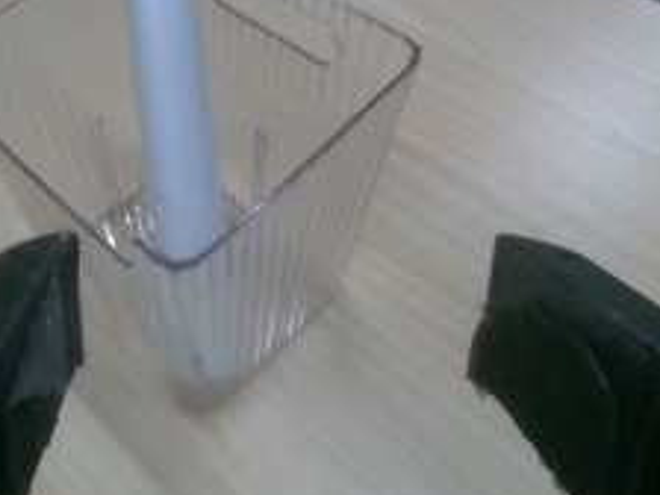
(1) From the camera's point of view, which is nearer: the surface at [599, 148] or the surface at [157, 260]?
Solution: The surface at [157, 260].
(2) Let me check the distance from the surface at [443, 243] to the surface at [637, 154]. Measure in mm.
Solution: 116 mm.
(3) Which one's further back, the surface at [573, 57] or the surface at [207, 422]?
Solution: The surface at [573, 57].
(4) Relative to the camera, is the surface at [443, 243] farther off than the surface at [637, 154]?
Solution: Nope.
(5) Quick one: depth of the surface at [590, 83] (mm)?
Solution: 360 mm.
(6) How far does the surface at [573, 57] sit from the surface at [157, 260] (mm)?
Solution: 307 mm.
